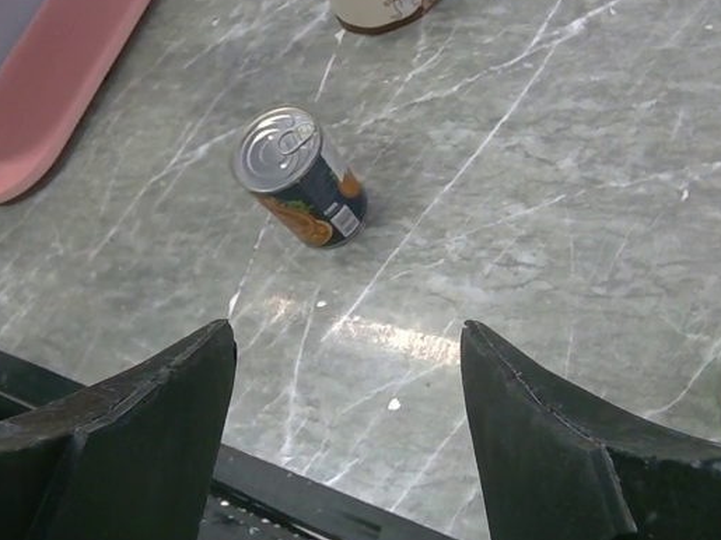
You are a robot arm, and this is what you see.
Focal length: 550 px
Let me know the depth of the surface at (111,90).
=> It's roughly 67 centimeters from the lens.
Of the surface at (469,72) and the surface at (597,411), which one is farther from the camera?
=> The surface at (469,72) is the more distant one.
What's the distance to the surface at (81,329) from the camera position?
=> It's about 55 centimeters away.
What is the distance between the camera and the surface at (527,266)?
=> It's 42 centimeters away.
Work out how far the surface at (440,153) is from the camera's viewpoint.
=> Close to 48 centimeters.
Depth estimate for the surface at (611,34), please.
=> Its depth is about 46 centimeters.
